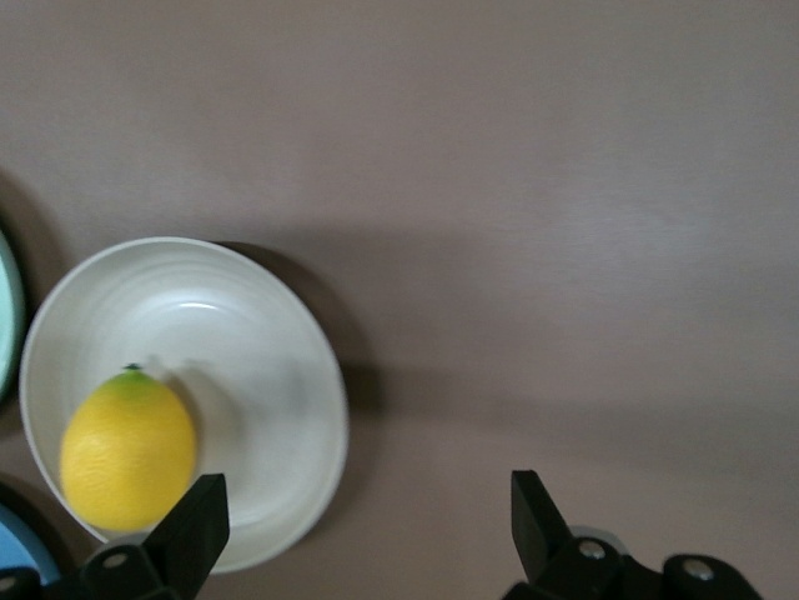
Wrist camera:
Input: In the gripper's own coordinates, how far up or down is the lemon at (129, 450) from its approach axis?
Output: down 2.6 cm
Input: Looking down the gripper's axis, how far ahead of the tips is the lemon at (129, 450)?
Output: 8.1 cm
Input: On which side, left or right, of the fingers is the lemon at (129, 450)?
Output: left
